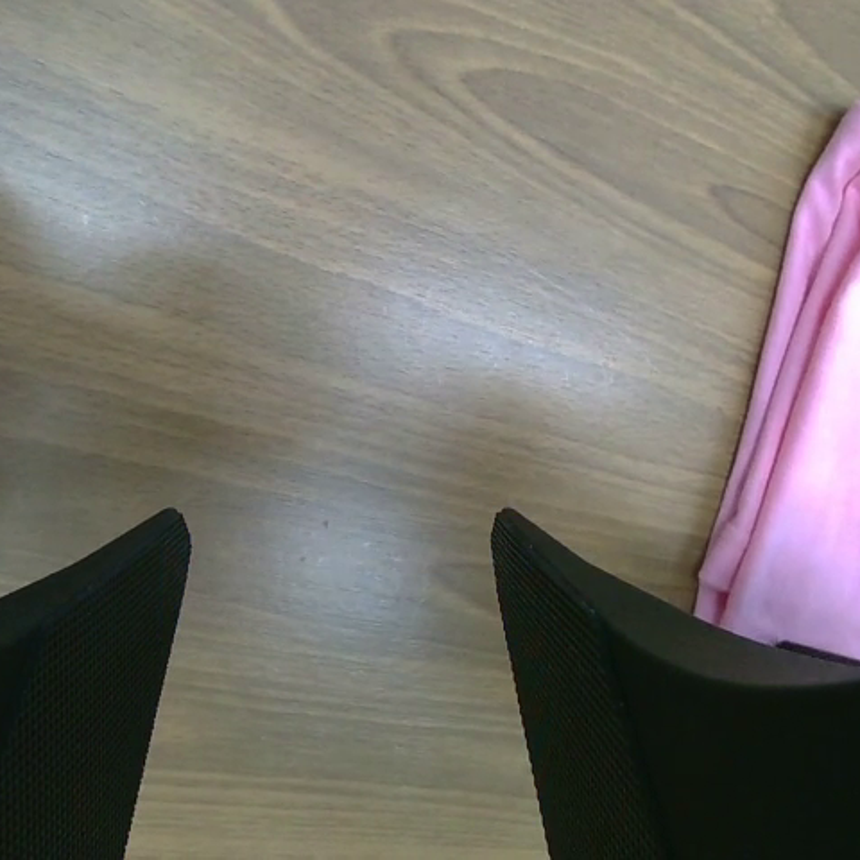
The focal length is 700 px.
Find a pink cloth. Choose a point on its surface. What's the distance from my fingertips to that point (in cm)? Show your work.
Where the fingertips would meet: at (337, 516), depth: about 14.9 cm
Pink cloth: at (819, 554), depth: about 26.3 cm
Ahead = object depth - fingertip depth = 26.3 - 14.9 = 11.4 cm
Right of the fingertips: about 17.8 cm
Down from the fingertips: about 2.7 cm
Distance = sqrt(ahead^2 + right^2 + down^2) = sqrt(11.4^2 + 17.8^2 + 2.7^2) = 21.3 cm
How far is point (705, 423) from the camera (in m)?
0.251
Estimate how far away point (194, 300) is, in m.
0.191
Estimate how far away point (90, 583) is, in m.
0.102
